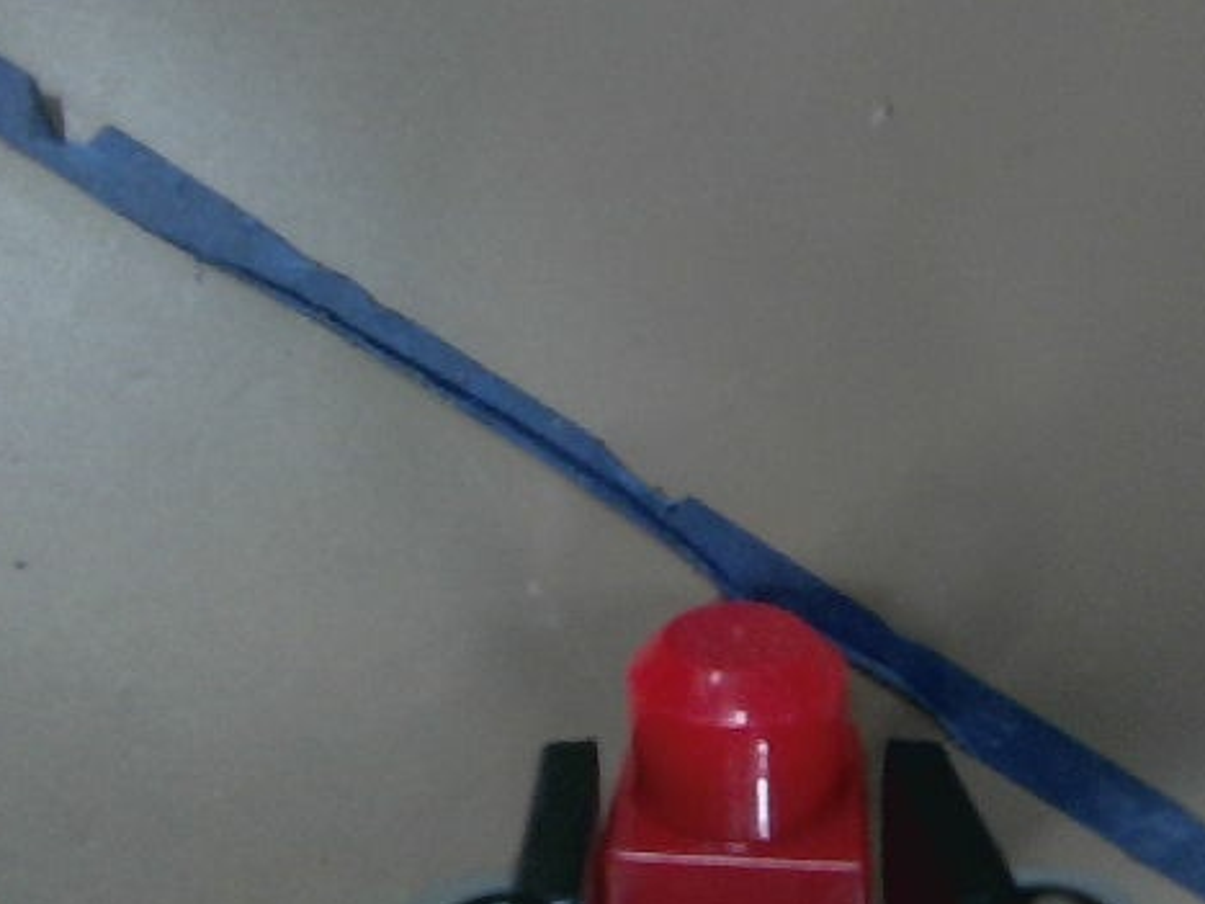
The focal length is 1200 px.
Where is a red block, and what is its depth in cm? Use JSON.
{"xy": [735, 853], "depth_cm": 13.6}
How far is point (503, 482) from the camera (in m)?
0.16
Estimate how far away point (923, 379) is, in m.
0.15
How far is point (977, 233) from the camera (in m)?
0.14
